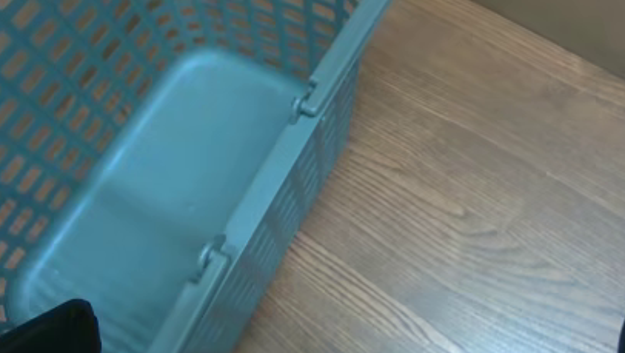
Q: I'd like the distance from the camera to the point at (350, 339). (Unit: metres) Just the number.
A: 0.500
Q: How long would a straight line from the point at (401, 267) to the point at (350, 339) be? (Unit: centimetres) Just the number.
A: 8.8
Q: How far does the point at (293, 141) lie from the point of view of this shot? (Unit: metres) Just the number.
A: 0.291
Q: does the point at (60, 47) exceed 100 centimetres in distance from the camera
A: no
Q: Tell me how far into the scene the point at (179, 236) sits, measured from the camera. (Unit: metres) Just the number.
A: 0.541
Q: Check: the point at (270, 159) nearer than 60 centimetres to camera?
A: yes
